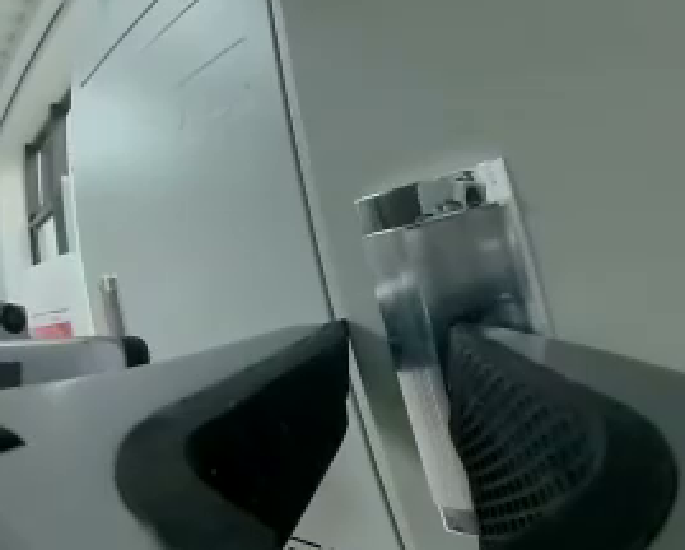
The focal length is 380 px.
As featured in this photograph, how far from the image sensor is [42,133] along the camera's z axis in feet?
9.132

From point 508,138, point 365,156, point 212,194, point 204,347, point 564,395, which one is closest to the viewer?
point 564,395

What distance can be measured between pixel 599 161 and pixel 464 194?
0.036m

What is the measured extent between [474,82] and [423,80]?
15 millimetres

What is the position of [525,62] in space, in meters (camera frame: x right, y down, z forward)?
(0.047, -0.053, 0.081)

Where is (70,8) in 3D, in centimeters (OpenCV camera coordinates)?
(-146.7, -120.7, 148.4)

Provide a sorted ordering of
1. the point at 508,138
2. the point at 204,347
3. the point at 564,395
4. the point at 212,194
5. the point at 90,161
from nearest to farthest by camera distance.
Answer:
the point at 564,395 < the point at 508,138 < the point at 212,194 < the point at 204,347 < the point at 90,161

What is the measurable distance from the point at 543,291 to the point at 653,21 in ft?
0.250

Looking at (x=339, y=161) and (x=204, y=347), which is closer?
(x=339, y=161)

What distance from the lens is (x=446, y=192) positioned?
98 mm

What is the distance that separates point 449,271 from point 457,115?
4.3cm

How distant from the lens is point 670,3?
0.185 feet

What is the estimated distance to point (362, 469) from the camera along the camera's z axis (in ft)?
0.577

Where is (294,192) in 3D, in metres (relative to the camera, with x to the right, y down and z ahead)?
(-0.021, -0.034, 0.164)

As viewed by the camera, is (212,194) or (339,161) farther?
(212,194)

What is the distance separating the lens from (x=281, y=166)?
16.6 cm

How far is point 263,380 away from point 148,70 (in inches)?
9.44

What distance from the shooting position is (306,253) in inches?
6.55

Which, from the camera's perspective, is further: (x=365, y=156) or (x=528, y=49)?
(x=365, y=156)

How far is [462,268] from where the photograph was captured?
4.03 inches

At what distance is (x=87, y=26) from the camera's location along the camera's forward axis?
297 mm

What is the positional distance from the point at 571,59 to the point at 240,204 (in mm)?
156

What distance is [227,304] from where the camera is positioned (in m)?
0.206
